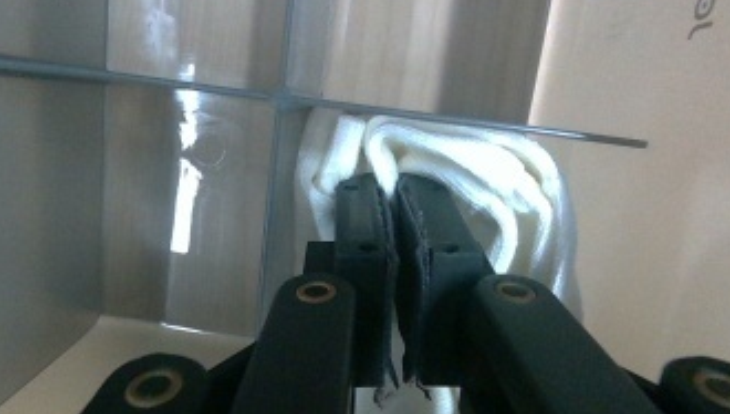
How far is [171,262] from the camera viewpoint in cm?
13.2

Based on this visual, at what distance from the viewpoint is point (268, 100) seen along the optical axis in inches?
4.85

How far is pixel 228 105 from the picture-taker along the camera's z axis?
12.4 centimetres

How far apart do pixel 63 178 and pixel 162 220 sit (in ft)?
0.09

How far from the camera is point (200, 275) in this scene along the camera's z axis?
13.3cm

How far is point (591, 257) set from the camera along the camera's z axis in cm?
12.6

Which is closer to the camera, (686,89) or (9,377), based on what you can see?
(9,377)

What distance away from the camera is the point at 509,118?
116 mm

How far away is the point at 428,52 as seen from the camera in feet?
0.40

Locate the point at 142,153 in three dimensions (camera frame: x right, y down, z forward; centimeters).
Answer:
(-6.0, -1.4, 12.7)

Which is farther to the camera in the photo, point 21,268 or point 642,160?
point 642,160

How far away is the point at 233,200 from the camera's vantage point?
12.8cm

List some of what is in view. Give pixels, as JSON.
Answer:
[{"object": "clear box", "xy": [193, 145]}]

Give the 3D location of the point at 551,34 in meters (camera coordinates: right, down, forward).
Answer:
(0.046, -0.042, 0.119)

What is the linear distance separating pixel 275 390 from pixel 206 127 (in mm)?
88

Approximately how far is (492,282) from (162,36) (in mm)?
102

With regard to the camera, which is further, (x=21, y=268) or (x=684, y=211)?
(x=684, y=211)
